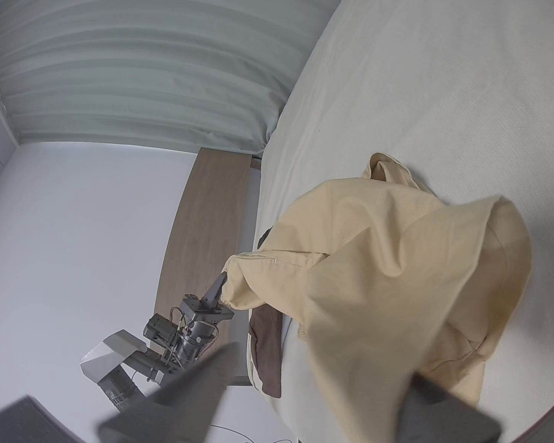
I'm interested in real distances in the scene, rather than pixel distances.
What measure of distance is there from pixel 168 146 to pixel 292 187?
122.2cm

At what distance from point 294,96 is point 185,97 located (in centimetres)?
67.5

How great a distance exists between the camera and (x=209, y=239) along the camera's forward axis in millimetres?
1099

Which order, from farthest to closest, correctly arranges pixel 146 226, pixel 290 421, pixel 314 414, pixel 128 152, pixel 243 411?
1. pixel 128 152
2. pixel 146 226
3. pixel 243 411
4. pixel 290 421
5. pixel 314 414

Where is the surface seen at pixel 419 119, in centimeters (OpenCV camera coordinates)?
(16.7, -13.0, 18.9)

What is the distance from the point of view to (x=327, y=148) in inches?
16.91

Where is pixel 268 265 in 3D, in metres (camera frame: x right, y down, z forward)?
(-0.013, 0.060, 0.267)

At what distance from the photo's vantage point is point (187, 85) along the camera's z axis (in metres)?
1.016

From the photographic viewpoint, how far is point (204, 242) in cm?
108.5

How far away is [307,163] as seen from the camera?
0.538 meters

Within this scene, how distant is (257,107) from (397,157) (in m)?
1.161

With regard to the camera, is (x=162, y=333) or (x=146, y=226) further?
(x=146, y=226)

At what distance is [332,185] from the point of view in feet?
0.678

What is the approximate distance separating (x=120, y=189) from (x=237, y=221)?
0.864 metres

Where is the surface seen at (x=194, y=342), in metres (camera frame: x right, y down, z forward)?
(-0.167, 0.231, 0.331)

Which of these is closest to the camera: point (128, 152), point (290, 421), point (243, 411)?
point (290, 421)

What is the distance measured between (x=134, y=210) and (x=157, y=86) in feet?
2.522

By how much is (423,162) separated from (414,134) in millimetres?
43

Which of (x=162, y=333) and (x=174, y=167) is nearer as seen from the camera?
(x=162, y=333)

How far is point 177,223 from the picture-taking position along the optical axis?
1102 mm

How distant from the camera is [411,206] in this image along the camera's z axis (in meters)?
0.137

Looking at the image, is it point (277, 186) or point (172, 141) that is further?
point (172, 141)

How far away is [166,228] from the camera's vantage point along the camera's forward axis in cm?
112.4
